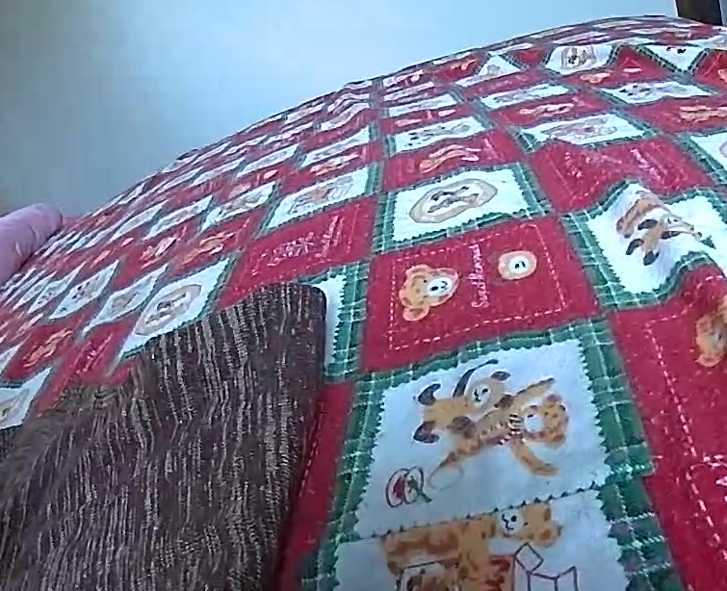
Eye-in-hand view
Estimate depth: the spot at pixel column 44, row 500. -> I'd say 23.4 cm.
Estimate depth: the spot at pixel column 296, row 147. -> I'd say 71.2 cm.
Estimate depth: the spot at pixel column 177, row 572. -> I'd say 15.5 cm.
Estimate depth: the spot at pixel column 305, row 272. -> I'd say 31.6 cm.
Estimate depth: the spot at pixel column 339, row 130. -> I'd say 70.2 cm.
Estimate depth: the spot at pixel column 324, row 73. -> I'd say 190.7 cm.
I'd like the distance from the camera to the spot at pixel column 608, row 403. -> 15.9 cm or so.
